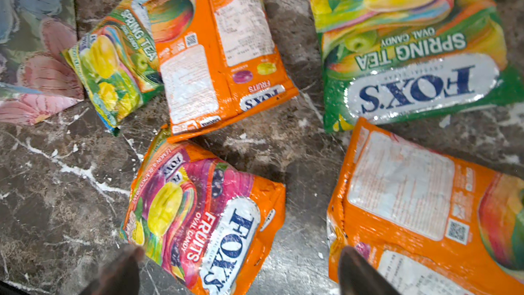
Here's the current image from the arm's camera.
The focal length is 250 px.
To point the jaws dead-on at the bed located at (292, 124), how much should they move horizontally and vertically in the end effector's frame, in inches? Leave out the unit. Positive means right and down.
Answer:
not in frame
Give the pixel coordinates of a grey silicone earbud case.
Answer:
no grey silicone earbud case in this image
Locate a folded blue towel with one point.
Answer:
not in this picture
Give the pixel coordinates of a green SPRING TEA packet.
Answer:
(412, 29)
